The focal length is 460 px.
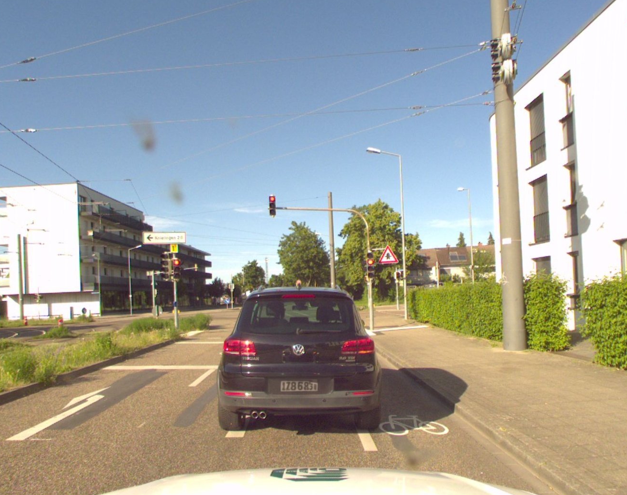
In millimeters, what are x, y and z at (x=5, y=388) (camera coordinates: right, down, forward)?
(-4888, 2206, 7057)

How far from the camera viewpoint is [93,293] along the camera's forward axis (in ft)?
182

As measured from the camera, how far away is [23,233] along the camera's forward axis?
186 feet

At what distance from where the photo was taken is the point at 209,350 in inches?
513

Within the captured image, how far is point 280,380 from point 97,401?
11.6 ft

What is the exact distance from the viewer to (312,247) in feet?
228

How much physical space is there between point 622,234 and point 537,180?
17.8 ft

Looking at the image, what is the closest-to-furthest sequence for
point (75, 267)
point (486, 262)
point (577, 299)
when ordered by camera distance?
point (577, 299) → point (75, 267) → point (486, 262)

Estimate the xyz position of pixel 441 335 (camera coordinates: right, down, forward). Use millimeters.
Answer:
(4150, 2849, 15029)

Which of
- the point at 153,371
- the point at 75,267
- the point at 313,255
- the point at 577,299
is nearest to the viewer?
the point at 577,299

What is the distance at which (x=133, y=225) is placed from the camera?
69.5 m

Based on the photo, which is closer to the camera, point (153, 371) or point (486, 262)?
point (153, 371)

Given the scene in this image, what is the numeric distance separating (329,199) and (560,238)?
3759 cm

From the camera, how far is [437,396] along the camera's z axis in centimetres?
681

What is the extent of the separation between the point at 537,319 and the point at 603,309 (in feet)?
8.54

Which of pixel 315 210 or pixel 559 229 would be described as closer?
pixel 559 229

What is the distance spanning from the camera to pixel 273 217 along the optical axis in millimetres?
19842

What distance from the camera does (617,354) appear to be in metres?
7.90

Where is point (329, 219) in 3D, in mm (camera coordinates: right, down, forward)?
(1619, -2898, 52421)

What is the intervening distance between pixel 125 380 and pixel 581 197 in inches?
549

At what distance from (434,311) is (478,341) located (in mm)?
6007

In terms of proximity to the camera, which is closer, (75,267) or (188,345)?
(188,345)

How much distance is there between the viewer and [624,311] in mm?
7460
